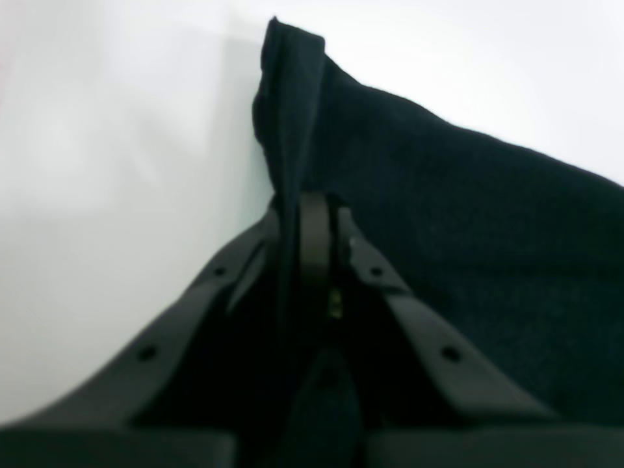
Question: 6 cm — is the point at (534, 67) closer than that to the camera? Return a boolean.
Answer: false

Question: depth from camera for the point at (190, 192)
Answer: 11.6 cm

Question: If you measured from the camera, how much farther would the point at (208, 42) be than the point at (64, 385)?
Answer: 2.2 cm

Question: What's the depth to the point at (108, 287)?
Answer: 10.9 cm

Question: Estimate depth: the point at (45, 264).
Answer: 10.8 cm

Question: Estimate how far from the lens the point at (84, 283) is.
Answer: 10.8 cm

Question: What is the Euclidean distance between the point at (45, 264) and the point at (84, 283)?
Answer: 1.4 cm

